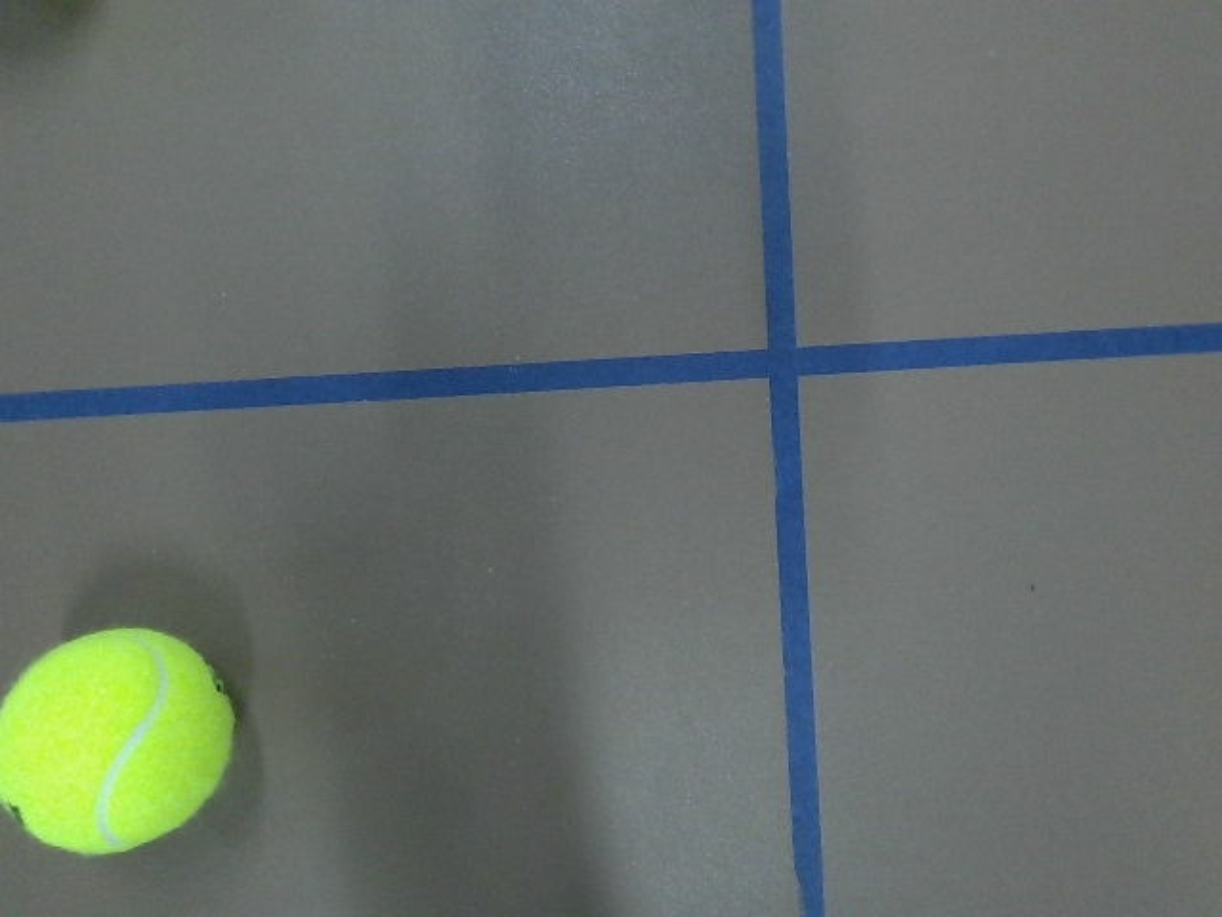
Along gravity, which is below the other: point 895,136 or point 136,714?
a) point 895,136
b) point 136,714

a)

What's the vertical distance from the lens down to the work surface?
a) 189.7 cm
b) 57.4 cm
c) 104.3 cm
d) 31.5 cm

d)

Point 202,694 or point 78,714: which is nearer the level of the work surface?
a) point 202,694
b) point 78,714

a)

